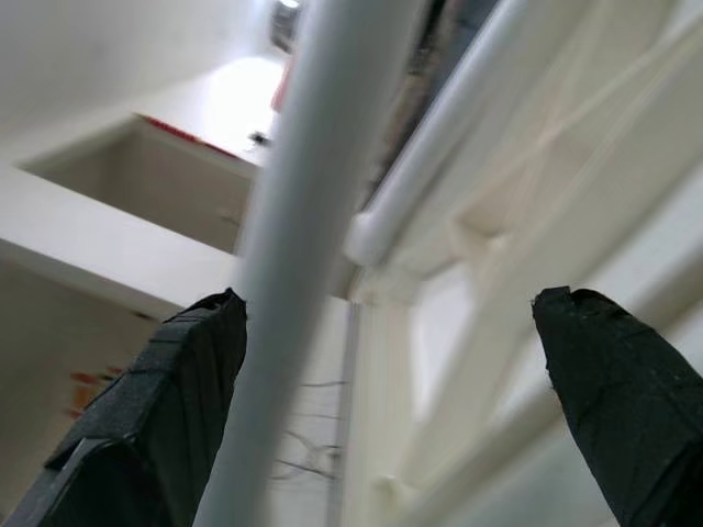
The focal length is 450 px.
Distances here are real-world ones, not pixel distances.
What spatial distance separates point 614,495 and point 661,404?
0.02 m

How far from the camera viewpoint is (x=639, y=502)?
0.07m

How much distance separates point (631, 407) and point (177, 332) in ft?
0.25

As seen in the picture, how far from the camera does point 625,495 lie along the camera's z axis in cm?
7.2

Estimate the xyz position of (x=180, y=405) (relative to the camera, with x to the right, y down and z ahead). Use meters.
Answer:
(-0.027, 0.023, 0.069)

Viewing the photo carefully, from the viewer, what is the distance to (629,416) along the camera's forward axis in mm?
70

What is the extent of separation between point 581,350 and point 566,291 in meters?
0.02

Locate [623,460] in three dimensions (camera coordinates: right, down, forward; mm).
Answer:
(44, 33, 72)

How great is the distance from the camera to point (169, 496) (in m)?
0.07

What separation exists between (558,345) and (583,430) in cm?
1.7

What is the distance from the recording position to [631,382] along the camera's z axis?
70 millimetres

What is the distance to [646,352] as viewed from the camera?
0.232ft

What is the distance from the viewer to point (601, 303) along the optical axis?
3.48 inches

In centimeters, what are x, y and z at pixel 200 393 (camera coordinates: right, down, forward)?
(-2.6, 2.3, 7.6)

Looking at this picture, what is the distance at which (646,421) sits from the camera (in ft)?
0.22

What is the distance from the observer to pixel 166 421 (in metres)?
0.07

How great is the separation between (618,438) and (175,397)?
71 mm
